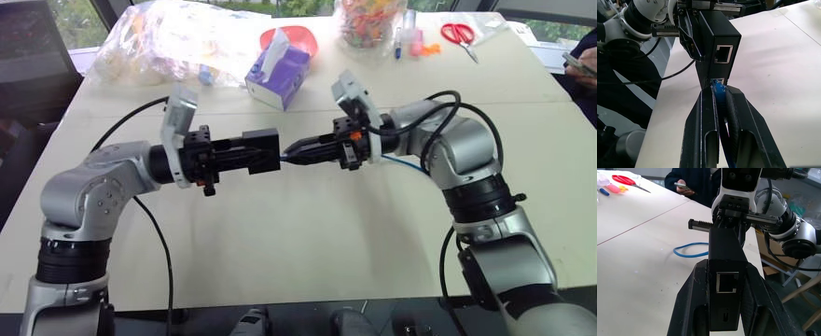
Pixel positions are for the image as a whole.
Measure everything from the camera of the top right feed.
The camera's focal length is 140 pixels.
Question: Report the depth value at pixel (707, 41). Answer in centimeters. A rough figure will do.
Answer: 10 centimeters

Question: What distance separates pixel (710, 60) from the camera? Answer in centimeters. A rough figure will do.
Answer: 10 centimeters

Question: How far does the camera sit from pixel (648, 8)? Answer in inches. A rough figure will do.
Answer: 8 inches

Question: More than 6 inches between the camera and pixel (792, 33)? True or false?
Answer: True

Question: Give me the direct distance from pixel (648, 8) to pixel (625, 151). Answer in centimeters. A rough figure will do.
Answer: 36 centimeters

